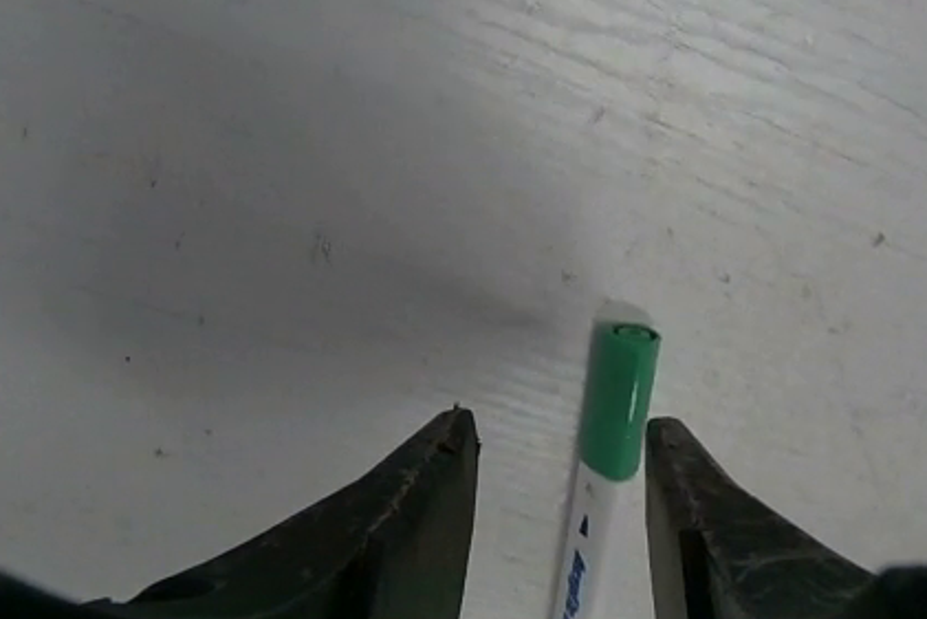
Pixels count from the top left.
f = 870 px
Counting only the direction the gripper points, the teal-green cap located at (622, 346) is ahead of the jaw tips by 2.6 centimetres.
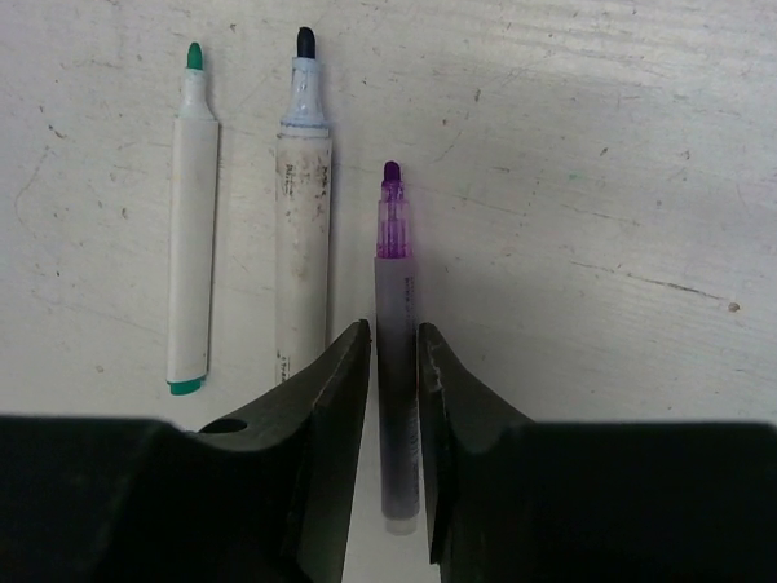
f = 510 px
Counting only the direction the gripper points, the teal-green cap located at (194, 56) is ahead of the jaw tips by 5.3 centimetres.
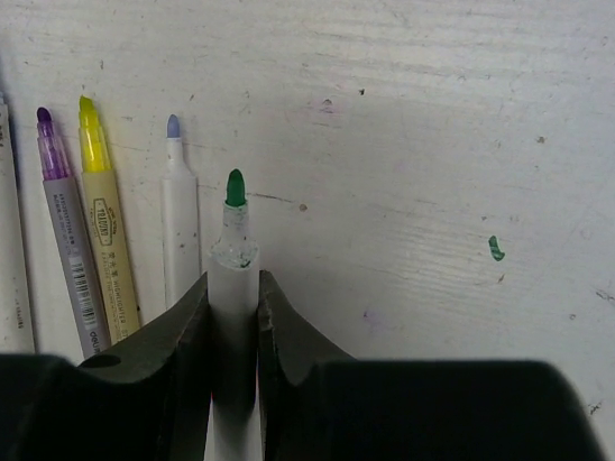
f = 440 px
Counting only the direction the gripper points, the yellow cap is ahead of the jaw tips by 3.6 centimetres.
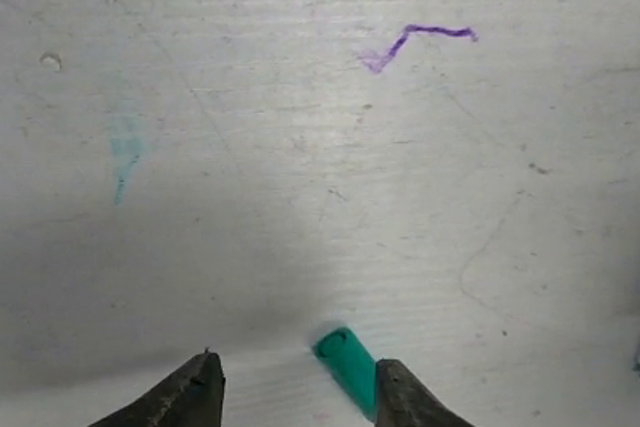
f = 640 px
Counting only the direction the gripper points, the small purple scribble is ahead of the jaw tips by 5.3 centimetres.
